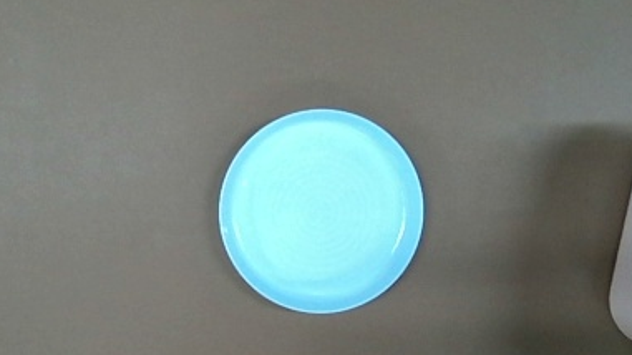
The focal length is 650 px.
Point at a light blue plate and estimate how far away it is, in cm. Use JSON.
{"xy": [322, 201], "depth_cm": 59.9}
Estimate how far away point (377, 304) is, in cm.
61.2
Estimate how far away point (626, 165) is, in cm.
60.0
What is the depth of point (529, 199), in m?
0.60
